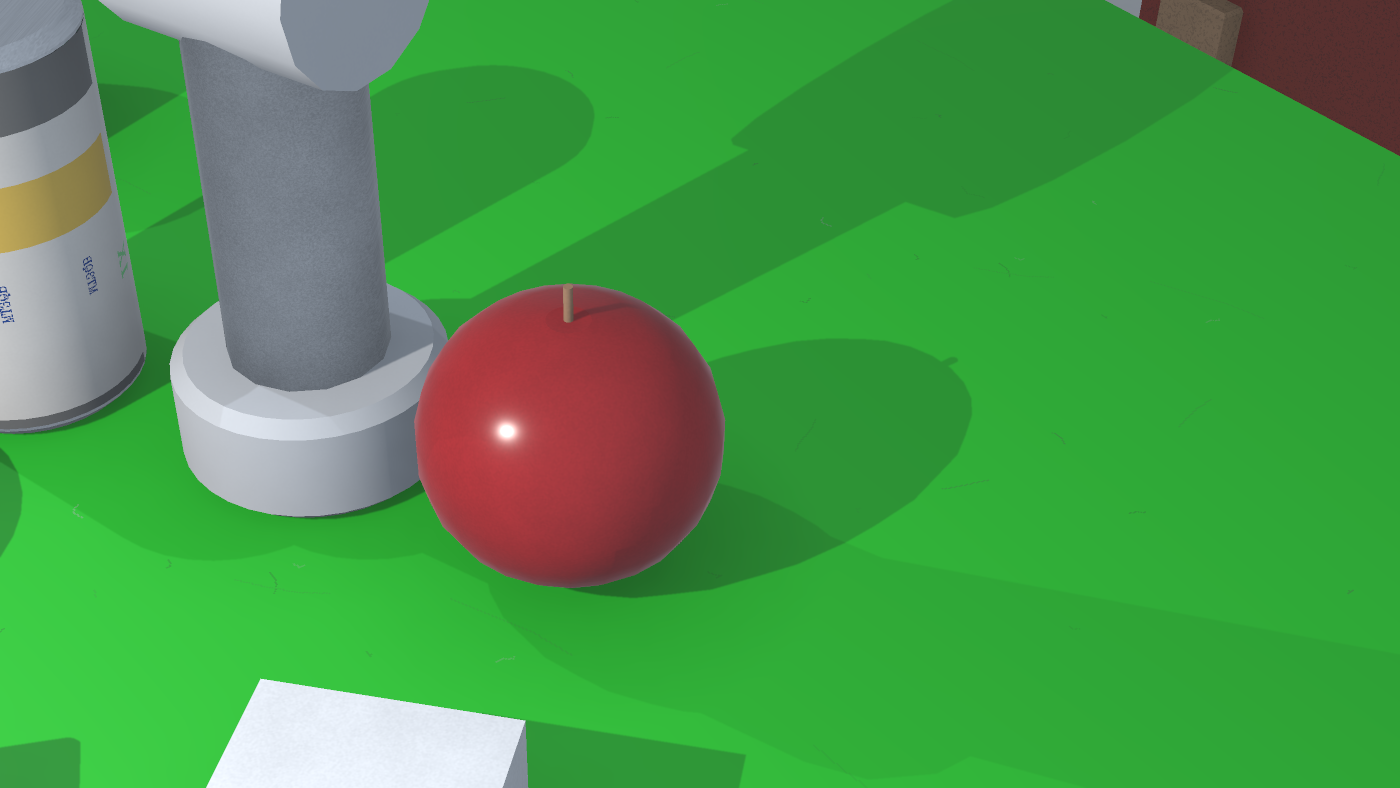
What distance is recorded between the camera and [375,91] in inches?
28.39

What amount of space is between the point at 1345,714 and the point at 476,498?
0.226 metres

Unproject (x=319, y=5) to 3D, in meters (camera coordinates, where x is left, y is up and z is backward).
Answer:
(0.088, 0.090, -0.440)

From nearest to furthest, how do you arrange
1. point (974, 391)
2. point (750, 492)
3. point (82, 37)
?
point (82, 37) → point (750, 492) → point (974, 391)

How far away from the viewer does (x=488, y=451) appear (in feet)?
1.534

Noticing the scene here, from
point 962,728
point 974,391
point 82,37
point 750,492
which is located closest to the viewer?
point 962,728

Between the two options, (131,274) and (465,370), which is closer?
(465,370)

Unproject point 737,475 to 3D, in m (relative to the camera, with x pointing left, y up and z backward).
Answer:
(-0.011, -0.024, -0.551)

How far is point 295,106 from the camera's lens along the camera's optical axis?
467mm

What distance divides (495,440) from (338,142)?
86 millimetres

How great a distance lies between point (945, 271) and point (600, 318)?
18.9 centimetres

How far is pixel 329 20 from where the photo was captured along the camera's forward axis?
1.460 feet

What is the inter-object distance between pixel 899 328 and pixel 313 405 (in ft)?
0.639

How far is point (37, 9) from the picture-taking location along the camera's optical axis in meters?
0.504

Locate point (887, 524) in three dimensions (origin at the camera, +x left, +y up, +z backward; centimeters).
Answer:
(-5.3, -3.7, -53.6)

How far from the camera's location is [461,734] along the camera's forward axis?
0.415 metres

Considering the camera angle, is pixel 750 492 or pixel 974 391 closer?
pixel 750 492

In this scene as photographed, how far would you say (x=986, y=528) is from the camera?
53.6 cm

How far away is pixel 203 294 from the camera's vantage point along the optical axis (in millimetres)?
614

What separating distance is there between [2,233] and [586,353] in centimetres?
16.7

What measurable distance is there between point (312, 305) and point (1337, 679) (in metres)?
0.284

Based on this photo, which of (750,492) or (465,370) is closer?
(465,370)

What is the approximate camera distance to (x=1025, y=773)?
46.6cm
